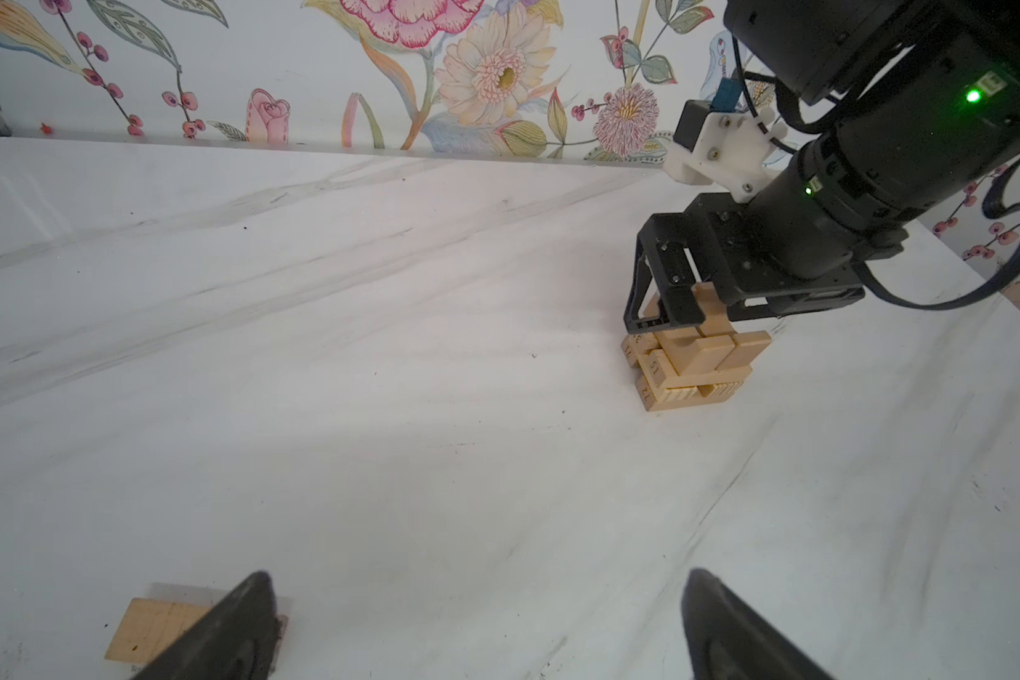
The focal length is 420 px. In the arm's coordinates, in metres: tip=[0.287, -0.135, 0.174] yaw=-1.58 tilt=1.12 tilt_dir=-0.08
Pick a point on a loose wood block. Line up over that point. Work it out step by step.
Loose wood block: pixel (151, 630)
Where the gripper would land: (434, 657)
Error right in the image ≈ -0.140 m
Error up in the image ≈ 0.011 m
Image right, in the arm's axes = (cos(yaw), sin(yaw)) = (cos(-1.58), sin(-1.58)) = (-0.009, -1.000)
Image up, in the arm's axes = (-sin(yaw), cos(yaw)) = (1.000, -0.009)
Move = error right × image right + error up × image up = -0.140 × (-0.009, -1.000) + 0.011 × (1.000, -0.009) = (0.012, 0.140) m
New position = tip + move = (0.287, -0.135) + (0.012, 0.140) = (0.299, 0.005) m
Distance to move = √(0.012² + 0.140²) = 0.141 m
Lined up before the move (within 0.02 m)? 0.141 ≥ 0.02, so no
